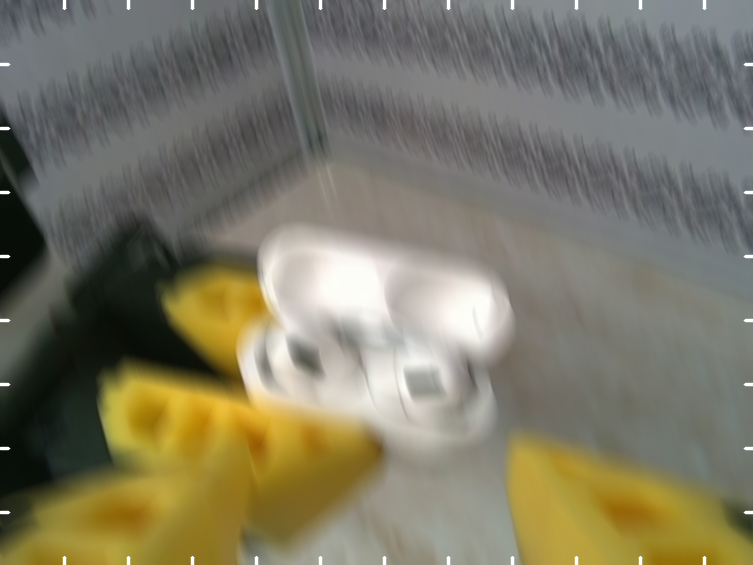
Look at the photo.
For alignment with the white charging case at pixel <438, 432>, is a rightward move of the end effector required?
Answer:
yes
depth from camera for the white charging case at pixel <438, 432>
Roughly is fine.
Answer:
100 millimetres
